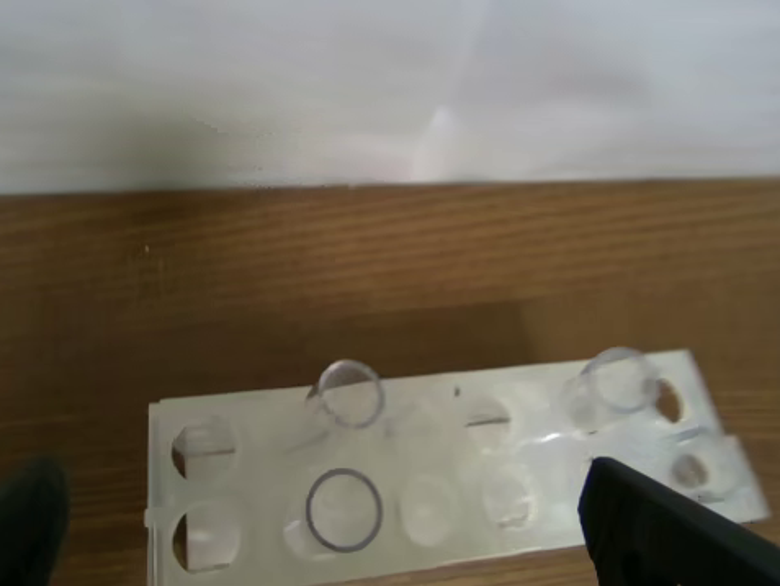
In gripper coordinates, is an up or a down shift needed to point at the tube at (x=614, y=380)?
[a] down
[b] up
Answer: [a]
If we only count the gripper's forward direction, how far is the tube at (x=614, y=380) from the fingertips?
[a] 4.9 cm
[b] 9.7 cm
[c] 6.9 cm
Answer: [c]
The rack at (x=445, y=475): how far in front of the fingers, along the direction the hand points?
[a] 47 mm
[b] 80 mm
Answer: [a]
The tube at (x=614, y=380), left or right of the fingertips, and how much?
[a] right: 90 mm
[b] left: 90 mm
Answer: [a]
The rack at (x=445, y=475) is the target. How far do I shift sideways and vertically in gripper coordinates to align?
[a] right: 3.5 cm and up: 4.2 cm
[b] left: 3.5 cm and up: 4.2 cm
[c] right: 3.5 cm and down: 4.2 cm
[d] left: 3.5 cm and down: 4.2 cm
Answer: [c]
